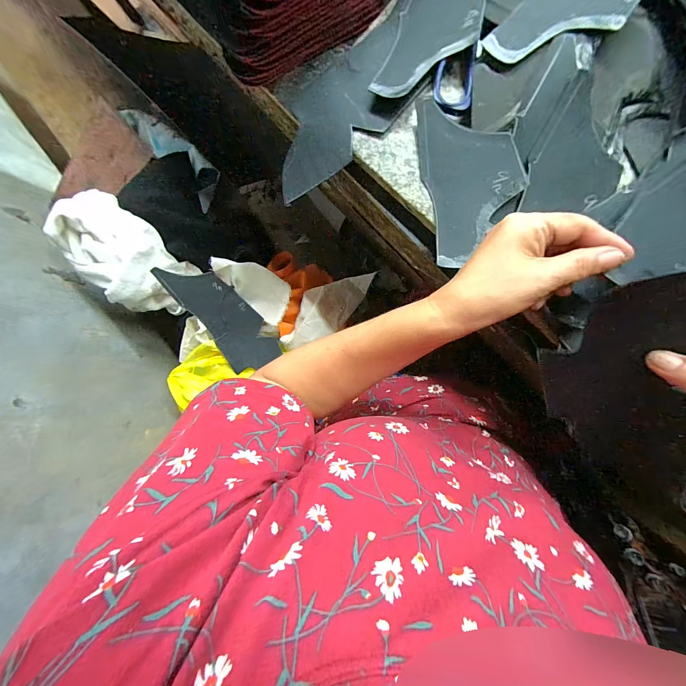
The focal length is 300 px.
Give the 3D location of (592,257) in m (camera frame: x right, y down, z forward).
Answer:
(0.168, -0.058, 0.204)

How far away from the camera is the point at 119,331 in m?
0.589

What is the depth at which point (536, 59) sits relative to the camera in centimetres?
25.7

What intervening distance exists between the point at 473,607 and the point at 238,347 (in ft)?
1.563

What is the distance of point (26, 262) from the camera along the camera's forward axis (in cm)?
52.3

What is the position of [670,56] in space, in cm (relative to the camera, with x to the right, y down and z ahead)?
(28.2, -24.7, 26.1)

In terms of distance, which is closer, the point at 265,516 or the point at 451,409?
the point at 265,516

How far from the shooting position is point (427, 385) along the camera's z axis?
411 millimetres

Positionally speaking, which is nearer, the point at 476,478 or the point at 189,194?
the point at 476,478

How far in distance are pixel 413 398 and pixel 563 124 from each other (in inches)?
11.96

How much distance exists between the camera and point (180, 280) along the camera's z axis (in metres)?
0.502

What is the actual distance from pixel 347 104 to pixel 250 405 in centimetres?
31.0

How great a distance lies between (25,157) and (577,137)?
1150 mm

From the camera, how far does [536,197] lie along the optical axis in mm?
278

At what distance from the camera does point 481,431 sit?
0.331m

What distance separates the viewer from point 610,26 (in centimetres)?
24.2

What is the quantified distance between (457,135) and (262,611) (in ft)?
1.225

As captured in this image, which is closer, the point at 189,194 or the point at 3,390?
the point at 3,390

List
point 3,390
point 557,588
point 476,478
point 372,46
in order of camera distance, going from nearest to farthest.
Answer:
1. point 557,588
2. point 476,478
3. point 372,46
4. point 3,390

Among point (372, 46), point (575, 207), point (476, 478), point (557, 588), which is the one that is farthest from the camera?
point (372, 46)

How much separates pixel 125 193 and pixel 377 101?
0.469m

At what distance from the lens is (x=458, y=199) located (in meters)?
0.291

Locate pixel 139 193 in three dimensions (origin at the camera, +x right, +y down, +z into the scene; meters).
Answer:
(-0.356, -0.262, 0.531)
